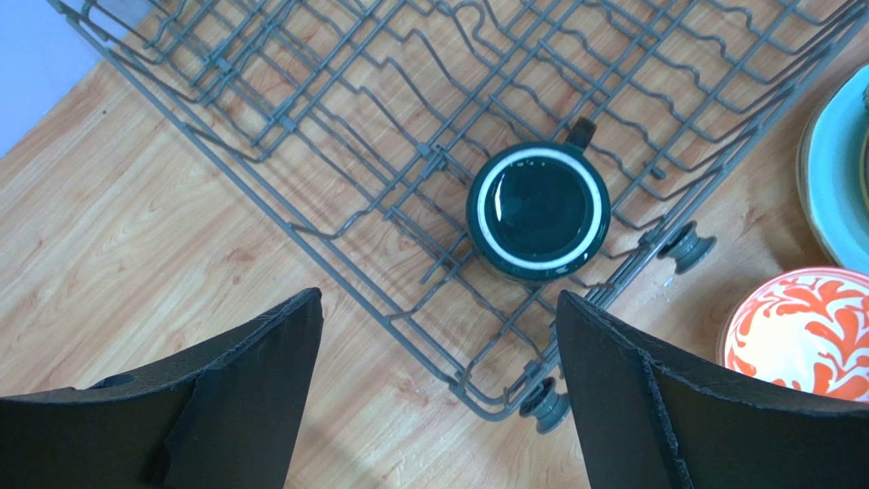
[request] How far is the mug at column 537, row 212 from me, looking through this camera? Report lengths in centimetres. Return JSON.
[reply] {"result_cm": 25.2}
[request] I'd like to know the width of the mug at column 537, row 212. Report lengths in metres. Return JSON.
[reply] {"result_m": 0.080}
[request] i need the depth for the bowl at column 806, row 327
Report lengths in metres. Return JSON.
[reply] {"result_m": 0.294}
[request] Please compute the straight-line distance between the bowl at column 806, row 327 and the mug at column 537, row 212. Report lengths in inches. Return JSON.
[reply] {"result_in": 8.3}
